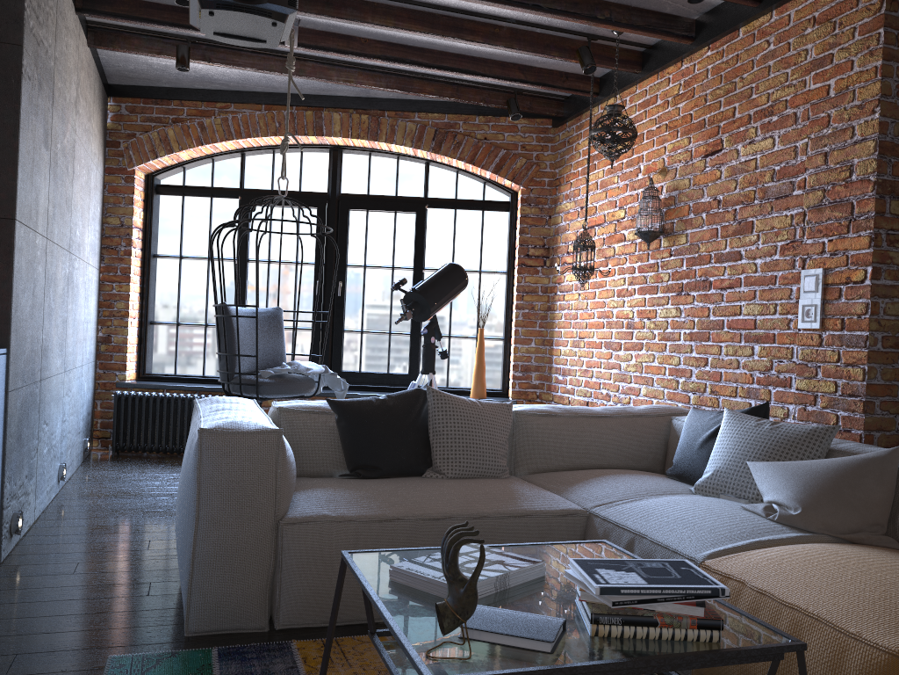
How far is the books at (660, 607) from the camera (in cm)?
160.0
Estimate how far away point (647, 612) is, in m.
1.565
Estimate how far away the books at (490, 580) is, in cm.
181.1
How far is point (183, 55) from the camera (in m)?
4.737
